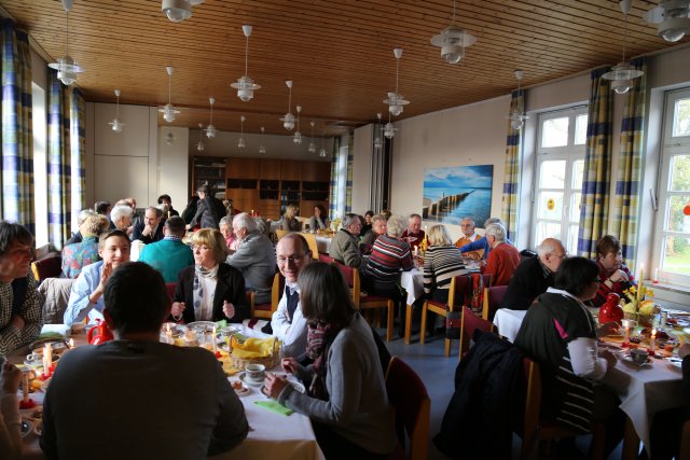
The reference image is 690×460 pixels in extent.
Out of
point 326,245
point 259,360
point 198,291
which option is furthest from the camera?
point 326,245

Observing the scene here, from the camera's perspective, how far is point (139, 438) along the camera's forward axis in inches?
48.8

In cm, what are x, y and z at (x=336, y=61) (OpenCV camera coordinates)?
(-10, -215, 607)

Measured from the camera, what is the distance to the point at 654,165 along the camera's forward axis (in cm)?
546

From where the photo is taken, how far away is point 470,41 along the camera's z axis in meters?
3.22

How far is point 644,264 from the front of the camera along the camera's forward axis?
5.52 metres

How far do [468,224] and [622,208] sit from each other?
2133 mm

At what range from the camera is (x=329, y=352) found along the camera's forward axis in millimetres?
1873

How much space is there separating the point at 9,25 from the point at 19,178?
5.00 ft

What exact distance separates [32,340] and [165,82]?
6.10 metres

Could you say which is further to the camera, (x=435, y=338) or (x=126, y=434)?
(x=435, y=338)

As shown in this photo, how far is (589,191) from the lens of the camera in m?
5.90

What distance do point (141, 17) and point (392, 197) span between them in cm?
759

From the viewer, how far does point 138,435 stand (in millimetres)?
1239

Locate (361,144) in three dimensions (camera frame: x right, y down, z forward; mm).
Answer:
(434, -2214, 12336)

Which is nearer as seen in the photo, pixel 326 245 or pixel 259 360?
pixel 259 360

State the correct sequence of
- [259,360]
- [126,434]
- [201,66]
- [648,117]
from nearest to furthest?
1. [126,434]
2. [259,360]
3. [648,117]
4. [201,66]

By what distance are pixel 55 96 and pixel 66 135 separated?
88cm

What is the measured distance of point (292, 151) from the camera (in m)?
15.6

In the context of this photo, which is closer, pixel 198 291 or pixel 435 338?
pixel 198 291

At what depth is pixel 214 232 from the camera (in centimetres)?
323

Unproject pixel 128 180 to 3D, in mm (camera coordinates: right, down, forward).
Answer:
(-4540, -1042, 9969)

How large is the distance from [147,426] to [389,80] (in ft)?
21.3
